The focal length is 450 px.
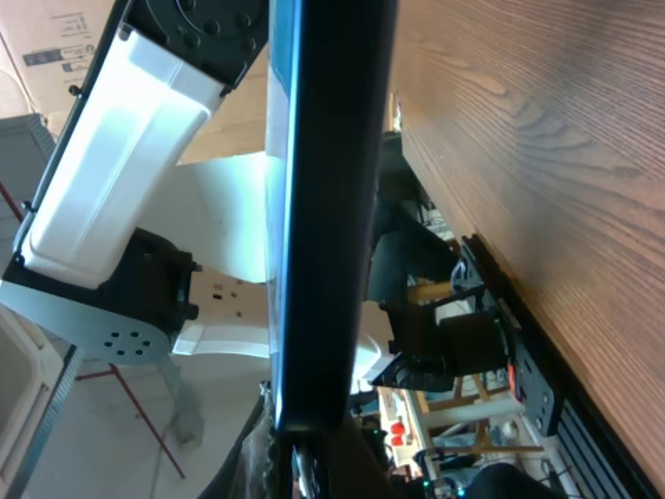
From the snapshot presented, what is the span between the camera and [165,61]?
0.213 m

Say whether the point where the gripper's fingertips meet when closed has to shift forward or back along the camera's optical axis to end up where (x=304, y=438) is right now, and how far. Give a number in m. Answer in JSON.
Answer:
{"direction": "back", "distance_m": 0.026}

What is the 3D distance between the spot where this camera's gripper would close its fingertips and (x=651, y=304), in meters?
0.278

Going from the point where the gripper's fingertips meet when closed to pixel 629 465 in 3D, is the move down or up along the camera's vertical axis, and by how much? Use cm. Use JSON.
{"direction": "down", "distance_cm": 12.2}

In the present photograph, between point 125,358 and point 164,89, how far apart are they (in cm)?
21.0

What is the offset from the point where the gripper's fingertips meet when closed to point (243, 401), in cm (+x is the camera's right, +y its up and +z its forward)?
(-83.6, -138.8, 409.0)

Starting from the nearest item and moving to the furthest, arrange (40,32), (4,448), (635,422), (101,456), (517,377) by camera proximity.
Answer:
1. (635,422)
2. (517,377)
3. (40,32)
4. (4,448)
5. (101,456)

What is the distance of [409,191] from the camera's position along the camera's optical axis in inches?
134.70

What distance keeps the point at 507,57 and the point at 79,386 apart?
383.0 cm

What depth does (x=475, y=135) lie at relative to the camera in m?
0.527

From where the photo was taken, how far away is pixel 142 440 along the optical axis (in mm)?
3835

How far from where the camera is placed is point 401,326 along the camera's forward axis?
1.406ft

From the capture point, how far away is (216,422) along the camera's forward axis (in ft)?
13.796

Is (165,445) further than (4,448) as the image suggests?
Yes

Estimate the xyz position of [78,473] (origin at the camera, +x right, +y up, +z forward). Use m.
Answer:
(-1.809, -1.592, 3.103)

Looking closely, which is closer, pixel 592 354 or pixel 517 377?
pixel 592 354

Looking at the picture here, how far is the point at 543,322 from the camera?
1.427 feet

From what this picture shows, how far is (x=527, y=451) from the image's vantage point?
8.162 ft

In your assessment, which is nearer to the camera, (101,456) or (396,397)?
(396,397)

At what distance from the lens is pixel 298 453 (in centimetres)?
6.9

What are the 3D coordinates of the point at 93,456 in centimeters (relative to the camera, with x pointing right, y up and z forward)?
(-179.4, -155.5, 328.2)

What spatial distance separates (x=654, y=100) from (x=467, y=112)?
0.296 metres

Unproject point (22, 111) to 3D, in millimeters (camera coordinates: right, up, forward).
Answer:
(-555, 247, 775)

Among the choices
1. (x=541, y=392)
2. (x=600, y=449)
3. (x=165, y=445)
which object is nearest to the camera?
(x=600, y=449)

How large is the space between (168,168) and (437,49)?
477 millimetres

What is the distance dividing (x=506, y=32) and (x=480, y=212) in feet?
0.690

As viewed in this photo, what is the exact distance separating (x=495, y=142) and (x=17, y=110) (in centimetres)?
80.4
